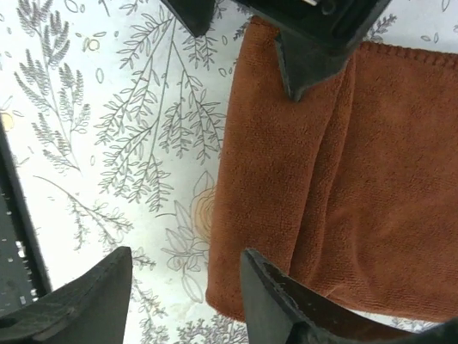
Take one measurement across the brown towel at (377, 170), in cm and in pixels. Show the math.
True span ~ 14.3 cm
Opposite edges: (377, 311), (378, 44)
Apparent span = sqrt((378 - 377)**2 + (311 - 44)**2) = 267 px
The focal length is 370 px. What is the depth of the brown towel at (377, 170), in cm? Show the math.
Depth = focal length * true span / apparent span = 370 * 14.3 / 267 = 19.8 cm
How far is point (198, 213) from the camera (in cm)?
21.8
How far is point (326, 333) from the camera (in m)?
0.065
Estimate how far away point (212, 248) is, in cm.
19.2
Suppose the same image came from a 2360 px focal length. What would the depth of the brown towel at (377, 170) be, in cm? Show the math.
Depth = focal length * true span / apparent span = 2360 * 14.3 / 267 = 126.4 cm
